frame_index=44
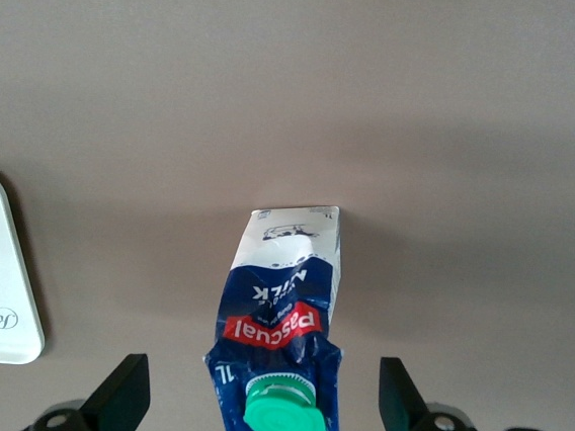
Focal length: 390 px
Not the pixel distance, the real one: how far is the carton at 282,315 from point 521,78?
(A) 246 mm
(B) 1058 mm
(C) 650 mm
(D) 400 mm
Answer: (A)
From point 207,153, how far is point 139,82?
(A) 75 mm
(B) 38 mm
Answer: (A)
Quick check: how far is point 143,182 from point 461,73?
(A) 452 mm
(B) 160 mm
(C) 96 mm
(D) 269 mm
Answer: (D)
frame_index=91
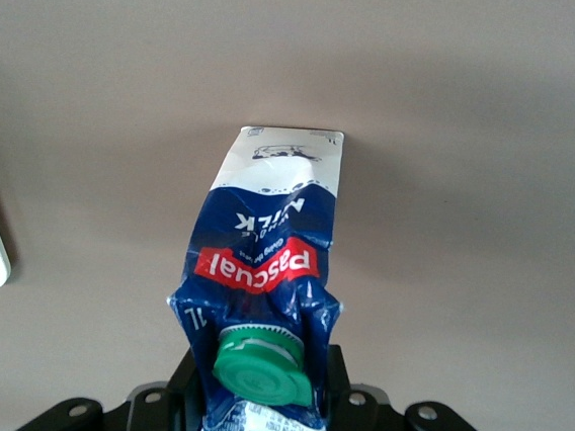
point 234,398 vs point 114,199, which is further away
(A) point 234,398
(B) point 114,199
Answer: (B)
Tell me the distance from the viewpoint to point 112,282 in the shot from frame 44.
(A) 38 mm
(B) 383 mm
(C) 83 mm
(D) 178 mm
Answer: (B)
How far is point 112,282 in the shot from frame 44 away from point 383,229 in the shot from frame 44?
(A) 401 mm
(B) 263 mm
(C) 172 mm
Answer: (B)
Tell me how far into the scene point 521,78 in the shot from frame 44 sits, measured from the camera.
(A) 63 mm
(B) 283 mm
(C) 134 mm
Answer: (B)
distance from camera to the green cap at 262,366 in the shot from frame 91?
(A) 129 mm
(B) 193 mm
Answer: (A)
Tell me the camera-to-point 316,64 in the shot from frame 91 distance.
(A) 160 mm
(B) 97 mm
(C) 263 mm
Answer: (C)
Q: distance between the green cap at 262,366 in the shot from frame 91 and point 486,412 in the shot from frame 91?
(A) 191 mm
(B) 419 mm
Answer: (B)
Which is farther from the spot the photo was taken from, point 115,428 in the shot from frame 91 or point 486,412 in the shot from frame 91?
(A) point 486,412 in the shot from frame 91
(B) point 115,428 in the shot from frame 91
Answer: (A)
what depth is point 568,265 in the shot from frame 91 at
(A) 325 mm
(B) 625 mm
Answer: (A)
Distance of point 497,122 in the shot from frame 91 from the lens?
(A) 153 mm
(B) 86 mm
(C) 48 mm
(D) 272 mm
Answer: (D)
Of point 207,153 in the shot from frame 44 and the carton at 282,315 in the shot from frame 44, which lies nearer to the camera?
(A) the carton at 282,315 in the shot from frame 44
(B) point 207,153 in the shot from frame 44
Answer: (A)
